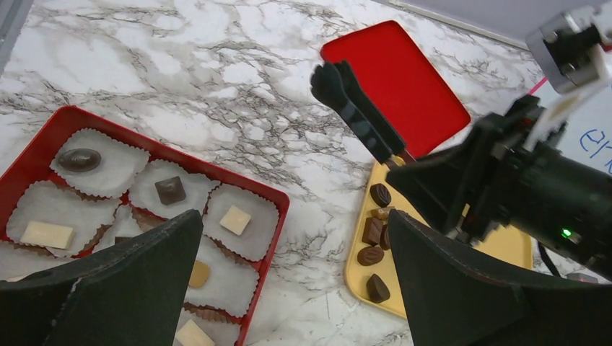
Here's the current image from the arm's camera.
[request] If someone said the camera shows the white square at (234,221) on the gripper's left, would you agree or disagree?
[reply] Agree.
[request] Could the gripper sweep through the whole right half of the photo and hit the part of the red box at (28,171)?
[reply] No.
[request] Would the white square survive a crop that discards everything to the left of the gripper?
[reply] No.
